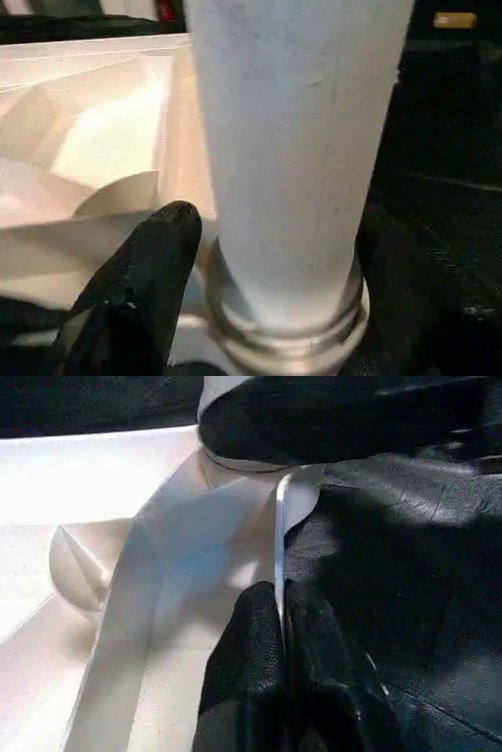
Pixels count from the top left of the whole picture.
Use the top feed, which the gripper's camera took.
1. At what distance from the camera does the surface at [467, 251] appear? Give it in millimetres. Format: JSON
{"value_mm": 207}
